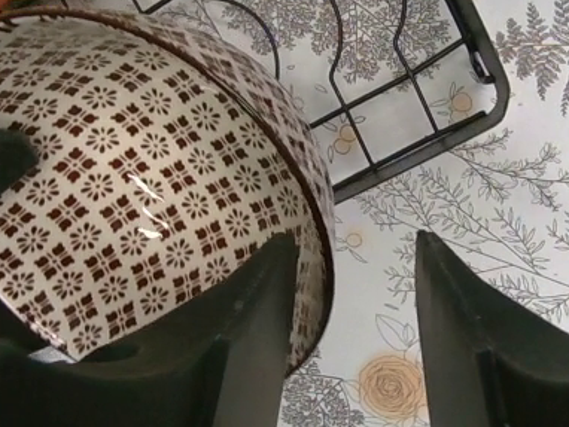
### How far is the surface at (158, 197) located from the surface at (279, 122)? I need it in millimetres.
~80 millimetres

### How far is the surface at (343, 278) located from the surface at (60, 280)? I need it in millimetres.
~167 millimetres

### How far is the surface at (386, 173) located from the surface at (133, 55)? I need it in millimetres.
~165 millimetres

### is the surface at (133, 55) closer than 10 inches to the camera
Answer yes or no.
yes

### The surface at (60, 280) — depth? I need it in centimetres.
The camera is 19.7 centimetres from the surface at (60, 280).

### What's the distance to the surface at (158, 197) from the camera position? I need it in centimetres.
It's about 19.7 centimetres away.

